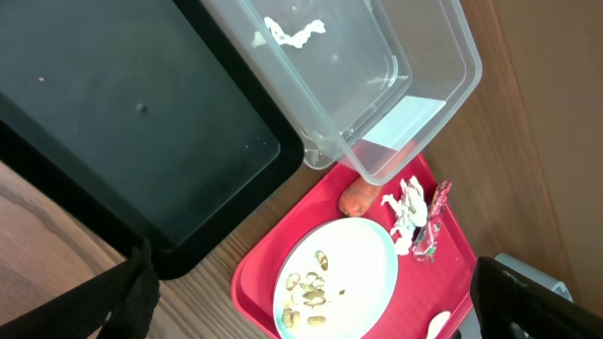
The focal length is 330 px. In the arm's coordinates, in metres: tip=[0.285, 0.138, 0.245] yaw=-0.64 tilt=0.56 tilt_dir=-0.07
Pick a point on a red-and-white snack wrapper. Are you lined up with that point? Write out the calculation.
Red-and-white snack wrapper: at (425, 244)
Going straight down, the gripper lands at: (190, 152)
Error right in the image ≈ 0.323 m
Error up in the image ≈ -0.157 m
Image right, in the arm's axes = (cos(yaw), sin(yaw)) = (cos(-0.64), sin(-0.64)) = (0.802, -0.597)
Image up, in the arm's axes = (-sin(yaw), cos(yaw)) = (0.597, 0.802)
Move = error right × image right + error up × image up = 0.323 × (0.802, -0.597) + (-0.157) × (0.597, 0.802) = (0.165, -0.319) m
Goal = tip + move = (0.285, 0.138) + (0.165, -0.319) = (0.450, -0.181) m
Length of the move = √(0.165² + (-0.319)²) = 0.359 m
Lined up (within 0.02 m)? 0.359 ≥ 0.02, so no
